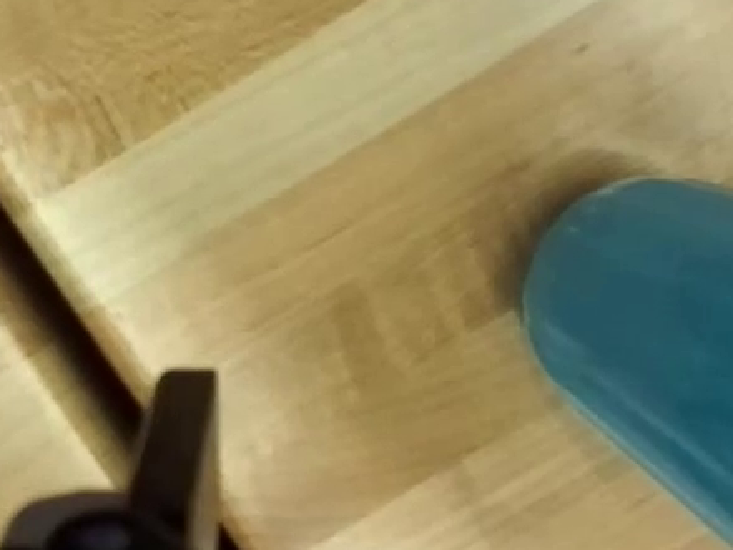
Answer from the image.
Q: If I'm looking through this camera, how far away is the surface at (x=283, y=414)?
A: About 28.5 centimeters.
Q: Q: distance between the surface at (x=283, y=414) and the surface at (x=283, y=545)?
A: About 3.3 centimeters.
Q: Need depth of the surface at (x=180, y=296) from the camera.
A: About 27.6 centimeters.
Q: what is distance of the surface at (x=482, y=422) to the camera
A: About 29.2 centimeters.
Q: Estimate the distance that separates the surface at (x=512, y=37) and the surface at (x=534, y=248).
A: About 4.8 centimeters.
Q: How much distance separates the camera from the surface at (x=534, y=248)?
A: About 28.2 centimeters.
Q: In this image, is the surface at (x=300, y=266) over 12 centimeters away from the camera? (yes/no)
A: Yes.
